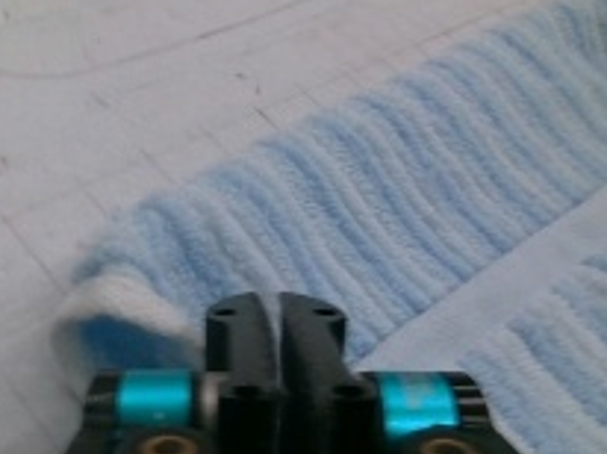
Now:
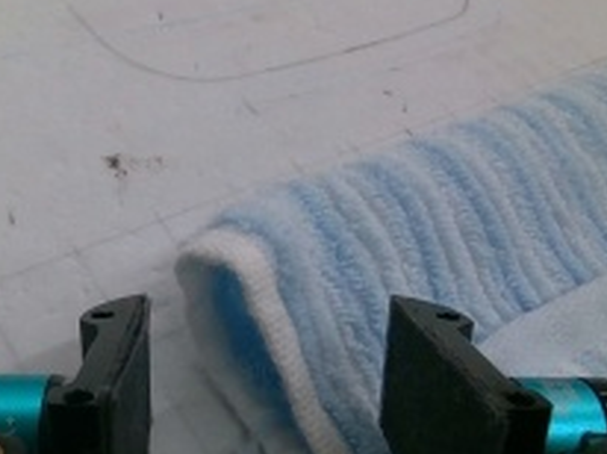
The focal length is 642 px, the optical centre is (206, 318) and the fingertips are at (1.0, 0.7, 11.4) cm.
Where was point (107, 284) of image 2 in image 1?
out of view
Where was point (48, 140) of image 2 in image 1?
out of view
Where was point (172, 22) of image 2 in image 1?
[18, 20]
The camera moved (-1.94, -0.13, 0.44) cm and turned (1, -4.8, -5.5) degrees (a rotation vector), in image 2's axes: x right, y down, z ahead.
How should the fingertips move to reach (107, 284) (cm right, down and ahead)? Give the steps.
Match in image 1: out of view, so can't triangulate
Depth by eye: about 12.3 cm
Right of the camera = (x - centre x) * depth / focal length = (107 - 206) * 12.3 / 642 = -1.9 cm
Down from the camera = (y - centre y) * depth / focal length = (284 - 318) * 12.3 / 642 = -0.7 cm
Offset = (right, down, depth) - fingertips = (-1.9, -0.7, 12.3) - (1.0, 0.7, 11.4) = (-2.9, -1.4, 0.9) cm
If I closed now, would that point be between the fingertips? maybe
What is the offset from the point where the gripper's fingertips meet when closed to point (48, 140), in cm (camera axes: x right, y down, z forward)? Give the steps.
Match in image 1: out of view, so can't triangulate
Depth by eye: about 14.0 cm
Right of the camera = (x - centre x) * depth / focal length = (48 - 206) * 14.0 / 642 = -3.4 cm
Down from the camera = (y - centre y) * depth / focal length = (140 - 318) * 14.0 / 642 = -3.9 cm
Offset = (right, down, depth) - fingertips = (-3.4, -3.9, 14.0) - (1.0, 0.7, 11.4) = (-4.4, -4.6, 2.6) cm
If I closed now, would that point be between the fingertips? no
